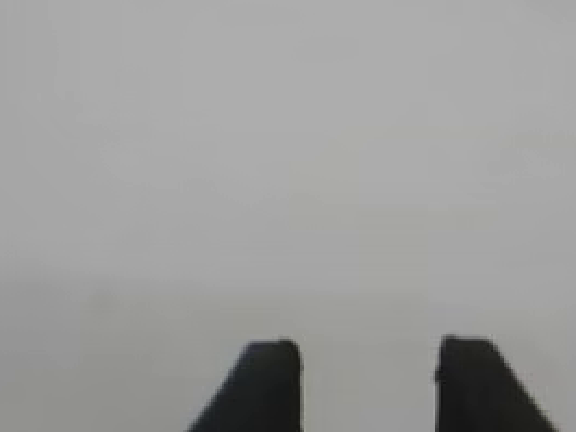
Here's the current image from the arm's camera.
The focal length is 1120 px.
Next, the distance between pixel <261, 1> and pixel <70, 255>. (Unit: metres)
0.095m.

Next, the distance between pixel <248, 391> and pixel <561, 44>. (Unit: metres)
0.207m.

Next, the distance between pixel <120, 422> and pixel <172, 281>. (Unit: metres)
0.035m.

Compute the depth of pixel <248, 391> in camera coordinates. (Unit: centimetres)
10.6cm.

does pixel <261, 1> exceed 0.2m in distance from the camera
Yes.

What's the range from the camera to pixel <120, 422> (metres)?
0.217m.

